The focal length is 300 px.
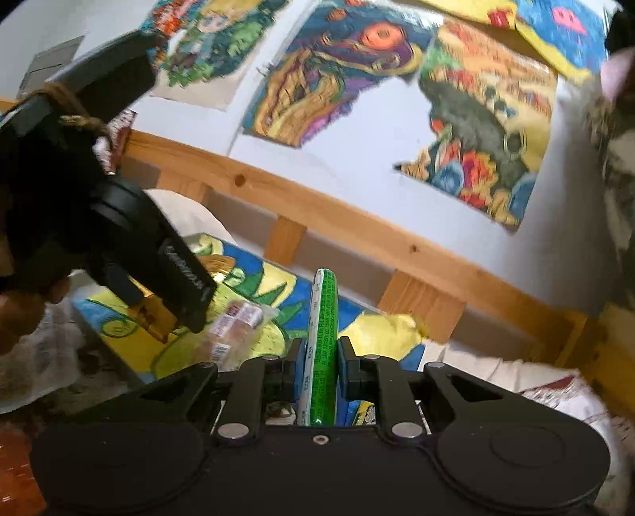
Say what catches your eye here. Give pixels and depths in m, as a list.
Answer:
- green sausage stick (322, 349): 0.129 m

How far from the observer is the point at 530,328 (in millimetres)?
365

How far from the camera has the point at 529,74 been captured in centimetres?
35.5

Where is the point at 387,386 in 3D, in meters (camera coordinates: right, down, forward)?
(0.018, 0.031, 0.077)

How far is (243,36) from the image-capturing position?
0.47 metres

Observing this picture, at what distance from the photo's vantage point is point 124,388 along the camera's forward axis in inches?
7.43

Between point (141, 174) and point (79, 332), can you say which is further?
point (141, 174)

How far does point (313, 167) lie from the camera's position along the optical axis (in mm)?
478

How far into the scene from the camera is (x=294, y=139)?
477 mm

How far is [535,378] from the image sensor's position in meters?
0.27

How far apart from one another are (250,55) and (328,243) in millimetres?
428

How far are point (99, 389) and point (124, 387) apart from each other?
0.02 m

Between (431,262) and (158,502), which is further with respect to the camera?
(431,262)

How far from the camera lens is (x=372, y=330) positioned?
1.159ft

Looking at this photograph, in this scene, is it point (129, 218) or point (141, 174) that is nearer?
point (129, 218)

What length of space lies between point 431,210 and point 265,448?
0.46 m

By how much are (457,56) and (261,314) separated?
541 millimetres

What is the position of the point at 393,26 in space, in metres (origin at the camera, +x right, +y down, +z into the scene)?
(0.136, -0.468, 0.403)
